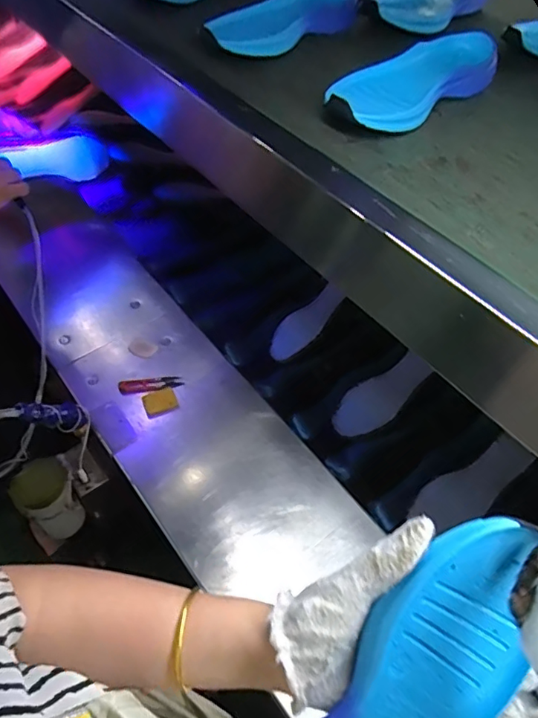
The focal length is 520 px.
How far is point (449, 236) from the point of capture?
452 mm

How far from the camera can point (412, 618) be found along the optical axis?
310mm

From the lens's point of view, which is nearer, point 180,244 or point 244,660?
point 244,660

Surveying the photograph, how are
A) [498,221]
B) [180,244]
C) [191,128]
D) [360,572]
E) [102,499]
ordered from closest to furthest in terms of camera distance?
[360,572] → [498,221] → [102,499] → [191,128] → [180,244]

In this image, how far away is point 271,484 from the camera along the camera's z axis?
754 millimetres

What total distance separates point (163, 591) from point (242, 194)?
0.832 m

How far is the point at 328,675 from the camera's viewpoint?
1.038 feet

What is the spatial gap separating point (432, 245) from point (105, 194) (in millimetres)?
1028

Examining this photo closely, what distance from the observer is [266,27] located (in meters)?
0.666

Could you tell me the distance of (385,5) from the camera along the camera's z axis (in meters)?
0.740

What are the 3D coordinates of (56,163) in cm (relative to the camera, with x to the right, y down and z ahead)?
(-39.1, -36.0, 96.0)

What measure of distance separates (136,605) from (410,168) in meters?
0.459

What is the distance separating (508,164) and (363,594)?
45.8 cm

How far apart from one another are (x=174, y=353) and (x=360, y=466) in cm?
36.7

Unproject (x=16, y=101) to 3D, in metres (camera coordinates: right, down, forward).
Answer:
(-0.761, -0.777, 1.572)

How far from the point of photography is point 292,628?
0.313 meters

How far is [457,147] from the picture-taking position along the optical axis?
1.836 feet

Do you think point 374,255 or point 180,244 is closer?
point 374,255

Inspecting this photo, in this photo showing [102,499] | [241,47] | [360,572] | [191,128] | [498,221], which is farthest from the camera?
[191,128]

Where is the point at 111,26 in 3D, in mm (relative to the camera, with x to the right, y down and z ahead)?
(-285, -603, 944)

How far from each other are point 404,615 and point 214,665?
0.412ft

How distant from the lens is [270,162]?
38.25 inches

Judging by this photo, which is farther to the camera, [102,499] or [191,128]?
[191,128]
